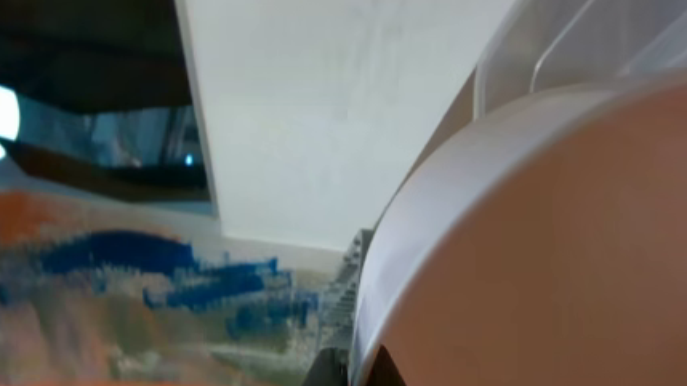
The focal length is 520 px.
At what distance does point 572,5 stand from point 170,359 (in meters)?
1.169

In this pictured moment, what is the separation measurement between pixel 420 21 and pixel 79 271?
104.2cm

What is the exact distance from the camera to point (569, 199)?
0.125 metres

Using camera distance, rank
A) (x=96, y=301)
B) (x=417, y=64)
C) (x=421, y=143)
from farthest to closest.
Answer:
(x=96, y=301) → (x=421, y=143) → (x=417, y=64)

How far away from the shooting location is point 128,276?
125.2cm

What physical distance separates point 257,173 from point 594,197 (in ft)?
2.951

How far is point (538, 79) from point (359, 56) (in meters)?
0.362

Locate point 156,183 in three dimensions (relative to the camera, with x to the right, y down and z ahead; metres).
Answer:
(-0.463, -0.024, 1.285)

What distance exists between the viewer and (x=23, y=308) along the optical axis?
1.188m

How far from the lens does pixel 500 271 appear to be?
129mm

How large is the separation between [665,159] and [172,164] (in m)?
1.251

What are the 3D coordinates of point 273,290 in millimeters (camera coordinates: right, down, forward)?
(-176, 245, 1300)

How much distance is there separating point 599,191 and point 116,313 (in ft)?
4.188

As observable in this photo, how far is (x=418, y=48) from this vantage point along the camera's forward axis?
626 mm

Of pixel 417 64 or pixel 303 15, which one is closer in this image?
pixel 303 15

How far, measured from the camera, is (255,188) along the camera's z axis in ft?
3.451

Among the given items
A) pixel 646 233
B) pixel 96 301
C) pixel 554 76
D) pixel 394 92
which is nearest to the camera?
pixel 646 233

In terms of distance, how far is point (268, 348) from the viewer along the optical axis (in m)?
1.243

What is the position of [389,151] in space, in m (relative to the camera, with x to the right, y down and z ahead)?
(0.077, -0.069, 0.862)

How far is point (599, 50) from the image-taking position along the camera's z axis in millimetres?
294

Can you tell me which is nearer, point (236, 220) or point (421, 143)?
point (421, 143)

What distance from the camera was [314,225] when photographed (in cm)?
120.7
